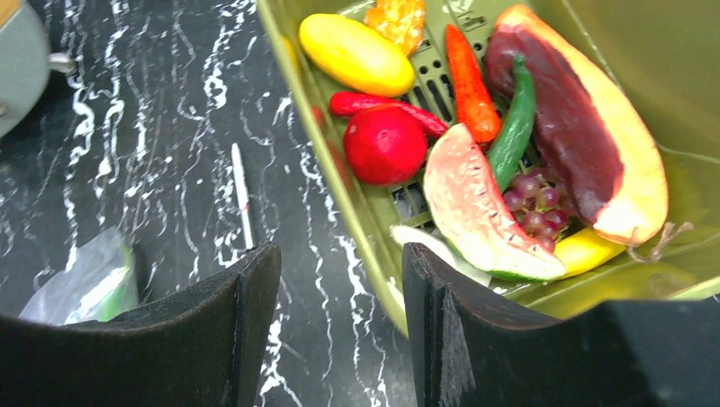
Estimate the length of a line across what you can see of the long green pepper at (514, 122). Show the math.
True size ~ 10.6 cm
Endpoints: (497, 184), (529, 71)
Apparent size = sqrt((529 - 497)**2 + (184 - 71)**2) = 117 px
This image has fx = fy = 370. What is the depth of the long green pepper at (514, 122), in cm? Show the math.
Distance = focal length * true size / apparent size = 370 * 10.6 / 117 = 33.5 cm
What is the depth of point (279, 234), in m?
0.40
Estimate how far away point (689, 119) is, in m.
0.28
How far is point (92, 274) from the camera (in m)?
0.41
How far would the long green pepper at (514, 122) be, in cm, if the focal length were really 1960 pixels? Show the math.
Distance = focal length * true size / apparent size = 1960 * 10.6 / 117 = 177.6 cm
